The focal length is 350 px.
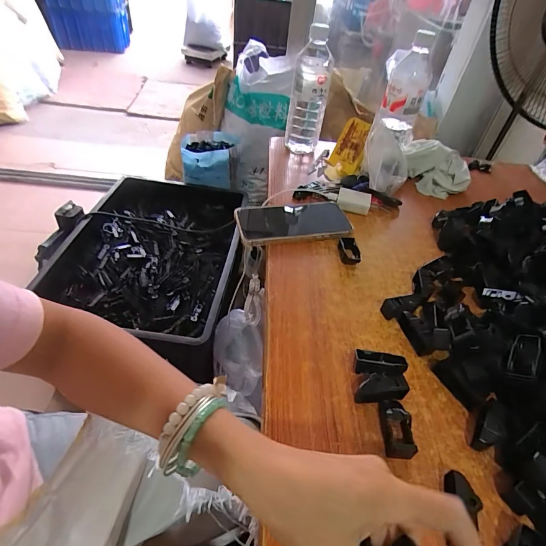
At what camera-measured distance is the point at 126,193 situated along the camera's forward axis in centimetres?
110.5

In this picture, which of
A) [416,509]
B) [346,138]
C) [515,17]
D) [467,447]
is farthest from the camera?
[515,17]

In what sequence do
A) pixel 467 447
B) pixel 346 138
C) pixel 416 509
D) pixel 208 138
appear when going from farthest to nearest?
1. pixel 208 138
2. pixel 346 138
3. pixel 467 447
4. pixel 416 509

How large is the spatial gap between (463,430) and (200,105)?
52.19 inches

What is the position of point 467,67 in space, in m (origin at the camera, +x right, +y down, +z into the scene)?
(0.792, -0.835, 1.412)

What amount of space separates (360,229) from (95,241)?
2.465ft

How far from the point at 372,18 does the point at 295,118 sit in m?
2.16

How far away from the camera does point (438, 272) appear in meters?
0.46

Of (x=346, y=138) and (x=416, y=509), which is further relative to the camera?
(x=346, y=138)

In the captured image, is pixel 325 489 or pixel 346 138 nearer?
pixel 325 489

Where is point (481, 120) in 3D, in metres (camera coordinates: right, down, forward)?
(0.940, -0.688, 1.561)

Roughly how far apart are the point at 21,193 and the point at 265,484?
1812mm

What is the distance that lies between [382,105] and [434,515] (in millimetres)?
642

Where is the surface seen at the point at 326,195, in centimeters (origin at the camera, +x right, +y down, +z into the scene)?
(8.9, -12.9, 57.7)

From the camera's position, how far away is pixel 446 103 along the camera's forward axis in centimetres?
158.7

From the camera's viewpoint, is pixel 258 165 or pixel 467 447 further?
pixel 258 165

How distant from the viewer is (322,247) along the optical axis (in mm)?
496

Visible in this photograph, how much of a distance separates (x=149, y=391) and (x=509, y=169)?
0.83m

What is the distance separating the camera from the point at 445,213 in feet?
1.83

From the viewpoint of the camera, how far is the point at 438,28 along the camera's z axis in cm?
155.0

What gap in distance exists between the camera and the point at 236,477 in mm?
202

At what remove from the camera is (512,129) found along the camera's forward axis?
49.77 inches

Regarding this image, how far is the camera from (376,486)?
19.2 centimetres
